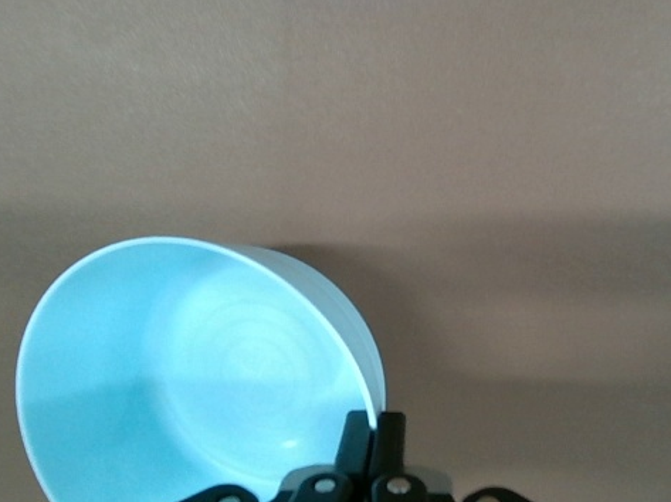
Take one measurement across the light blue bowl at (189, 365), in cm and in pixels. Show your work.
Real size ≈ 10.3 cm
Opposite edges: (19, 412), (367, 330)
Apparent size = √((367 − 19)² + (412 − 330)²) = 358 px
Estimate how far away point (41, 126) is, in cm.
20.1
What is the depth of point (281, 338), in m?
0.194
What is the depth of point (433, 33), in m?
0.192
